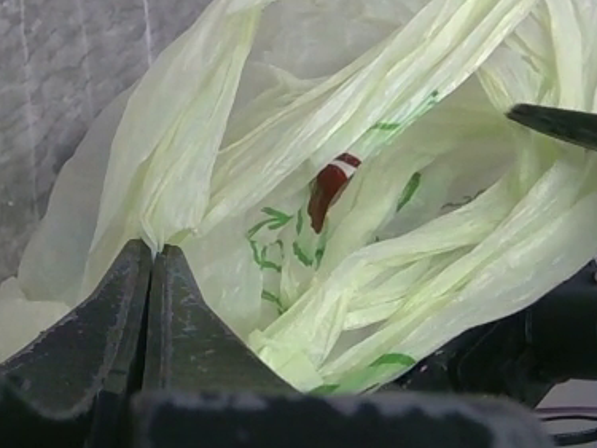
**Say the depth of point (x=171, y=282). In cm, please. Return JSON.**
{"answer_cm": 11.3}

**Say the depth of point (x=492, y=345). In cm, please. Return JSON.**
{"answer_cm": 52.0}

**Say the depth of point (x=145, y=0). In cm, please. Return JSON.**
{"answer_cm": 38.7}

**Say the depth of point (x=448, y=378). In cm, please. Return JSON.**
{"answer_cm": 50.2}

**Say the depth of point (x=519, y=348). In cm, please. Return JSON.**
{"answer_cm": 53.4}

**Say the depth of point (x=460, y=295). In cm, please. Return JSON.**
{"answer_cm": 19.8}

